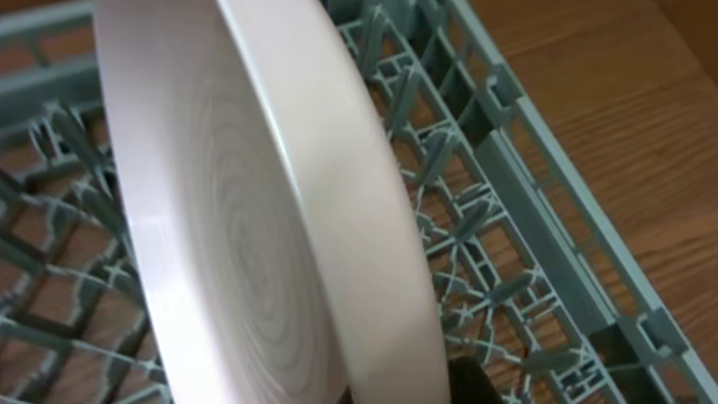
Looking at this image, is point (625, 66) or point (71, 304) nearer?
point (71, 304)

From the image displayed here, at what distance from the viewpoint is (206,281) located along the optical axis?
0.204 meters

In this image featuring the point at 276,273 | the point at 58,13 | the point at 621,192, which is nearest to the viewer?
the point at 276,273

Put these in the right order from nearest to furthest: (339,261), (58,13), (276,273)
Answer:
(339,261)
(276,273)
(58,13)

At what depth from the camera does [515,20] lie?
51.0 cm

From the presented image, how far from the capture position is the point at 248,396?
0.625 ft

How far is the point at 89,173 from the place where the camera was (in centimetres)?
38.5

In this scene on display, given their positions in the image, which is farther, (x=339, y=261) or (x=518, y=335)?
(x=518, y=335)

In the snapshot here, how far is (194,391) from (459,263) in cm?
23.9

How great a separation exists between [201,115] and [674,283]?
0.419 meters

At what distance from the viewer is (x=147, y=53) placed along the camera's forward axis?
0.562ft

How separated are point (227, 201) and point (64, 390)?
0.243 metres

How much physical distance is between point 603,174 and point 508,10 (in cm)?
18.9

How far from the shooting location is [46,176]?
0.382m

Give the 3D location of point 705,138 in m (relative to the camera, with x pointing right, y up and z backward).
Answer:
(0.341, 0.062, -0.487)

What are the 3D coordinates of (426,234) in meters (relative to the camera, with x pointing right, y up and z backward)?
(0.052, -0.024, -0.399)

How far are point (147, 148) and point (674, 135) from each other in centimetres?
47.8

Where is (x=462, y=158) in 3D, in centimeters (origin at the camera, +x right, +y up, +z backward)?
(8.5, 3.6, -43.0)

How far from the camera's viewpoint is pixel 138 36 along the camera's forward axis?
0.167 m

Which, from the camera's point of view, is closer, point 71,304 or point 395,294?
point 395,294

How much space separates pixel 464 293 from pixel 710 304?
225 mm

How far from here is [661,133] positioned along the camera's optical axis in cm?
48.2

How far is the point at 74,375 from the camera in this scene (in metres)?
0.345
